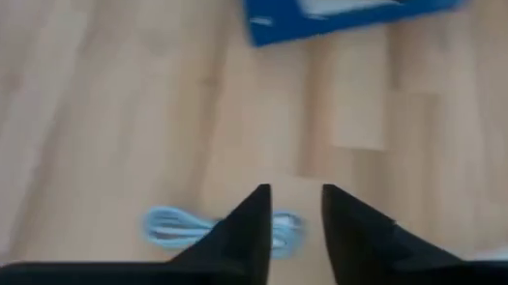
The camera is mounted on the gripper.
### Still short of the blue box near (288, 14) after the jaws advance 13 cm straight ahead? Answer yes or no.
yes

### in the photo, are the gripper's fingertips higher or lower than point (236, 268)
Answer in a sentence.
The gripper's fingertips are higher in the photo.

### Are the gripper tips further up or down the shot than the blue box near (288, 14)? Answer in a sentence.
In the shot, the gripper tips appear further down.

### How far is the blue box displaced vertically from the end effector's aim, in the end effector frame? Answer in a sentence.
It's 6.3 cm up.

